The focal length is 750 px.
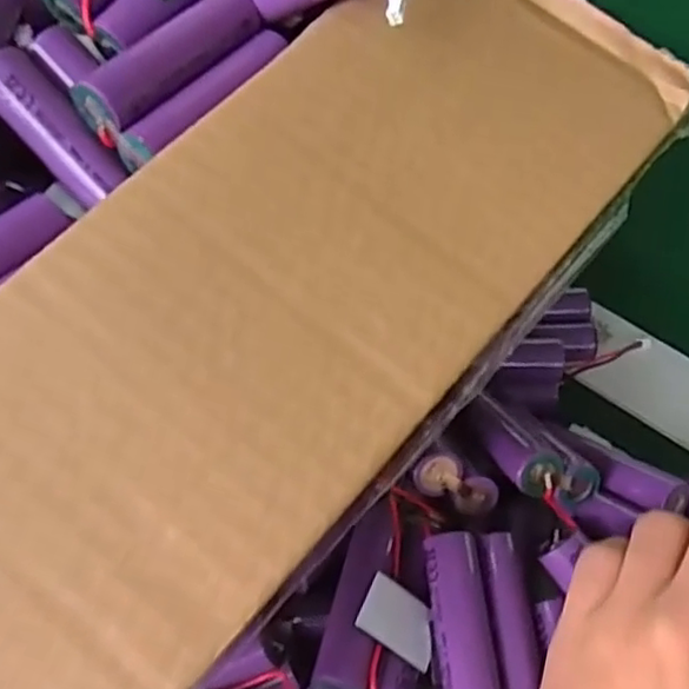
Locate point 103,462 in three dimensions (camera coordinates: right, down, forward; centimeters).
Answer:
(-5.4, 2.6, 16.9)

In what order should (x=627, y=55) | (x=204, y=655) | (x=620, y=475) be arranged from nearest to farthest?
(x=204, y=655) < (x=627, y=55) < (x=620, y=475)

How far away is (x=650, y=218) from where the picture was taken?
470mm

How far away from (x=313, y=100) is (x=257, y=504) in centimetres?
11.6

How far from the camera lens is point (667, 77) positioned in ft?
0.765

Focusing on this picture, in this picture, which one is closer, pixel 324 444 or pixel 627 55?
pixel 324 444

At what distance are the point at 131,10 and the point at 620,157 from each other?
15.7 centimetres

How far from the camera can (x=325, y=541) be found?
0.168 meters

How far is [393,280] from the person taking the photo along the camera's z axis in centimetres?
19.5

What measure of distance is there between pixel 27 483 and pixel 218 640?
54 mm

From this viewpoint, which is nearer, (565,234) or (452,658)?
(565,234)

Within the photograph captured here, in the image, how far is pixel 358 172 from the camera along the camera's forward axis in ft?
0.682

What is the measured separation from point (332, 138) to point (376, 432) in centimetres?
8.6

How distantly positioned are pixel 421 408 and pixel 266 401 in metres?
0.037

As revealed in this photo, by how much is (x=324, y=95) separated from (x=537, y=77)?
6.6cm

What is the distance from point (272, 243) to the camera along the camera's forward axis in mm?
197

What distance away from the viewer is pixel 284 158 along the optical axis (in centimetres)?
20.8

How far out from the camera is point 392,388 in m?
0.183

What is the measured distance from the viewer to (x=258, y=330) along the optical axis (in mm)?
187

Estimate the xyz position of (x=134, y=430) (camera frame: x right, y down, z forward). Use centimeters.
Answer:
(-4.8, 2.0, 17.3)

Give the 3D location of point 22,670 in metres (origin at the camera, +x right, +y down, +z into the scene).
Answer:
(-0.066, 0.067, 0.153)

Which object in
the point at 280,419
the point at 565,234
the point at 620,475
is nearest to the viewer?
the point at 280,419

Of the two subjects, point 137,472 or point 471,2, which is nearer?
point 137,472
